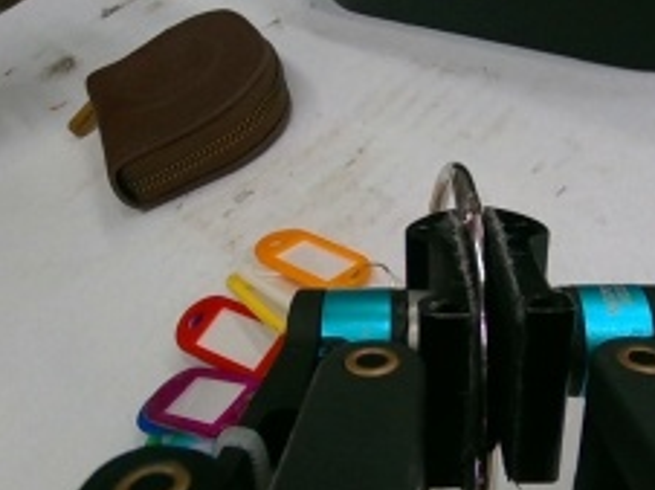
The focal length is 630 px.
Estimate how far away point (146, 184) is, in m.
0.256
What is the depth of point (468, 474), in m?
0.092
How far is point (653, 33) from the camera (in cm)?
21.8
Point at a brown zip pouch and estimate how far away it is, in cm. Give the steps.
Location: (192, 102)
Opposite edges: (105, 155), (275, 56)
Apparent size = sqrt((275 - 105)^2 + (155 - 56)^2) = 197 px
Physical size: about 8.1 cm
Depth = focal length * physical size / apparent size = 630 * 8.1 / 197 = 25.9 cm
